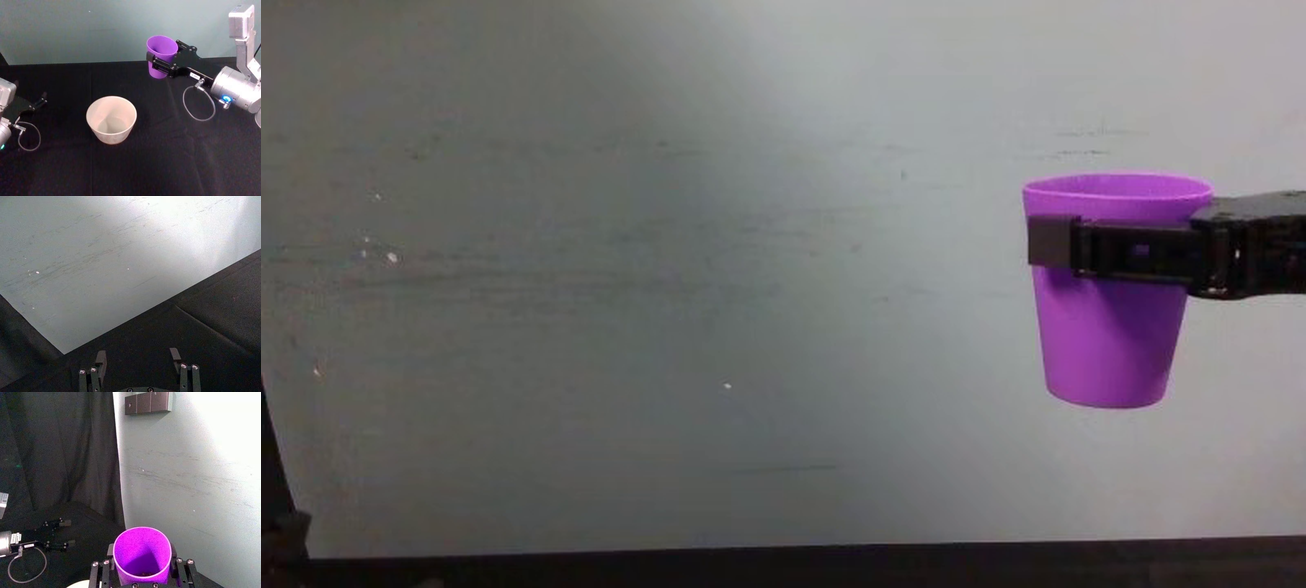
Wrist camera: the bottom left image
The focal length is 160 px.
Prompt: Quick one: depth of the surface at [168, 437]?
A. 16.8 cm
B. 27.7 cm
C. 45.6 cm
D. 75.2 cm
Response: D

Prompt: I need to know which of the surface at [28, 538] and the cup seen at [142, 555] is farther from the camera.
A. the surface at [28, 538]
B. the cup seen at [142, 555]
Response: A

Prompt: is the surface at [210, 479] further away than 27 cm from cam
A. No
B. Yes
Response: B

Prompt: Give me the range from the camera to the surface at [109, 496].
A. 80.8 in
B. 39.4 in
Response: B

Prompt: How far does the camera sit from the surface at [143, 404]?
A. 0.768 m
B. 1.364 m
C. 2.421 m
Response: A

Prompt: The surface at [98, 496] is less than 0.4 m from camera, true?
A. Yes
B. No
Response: B

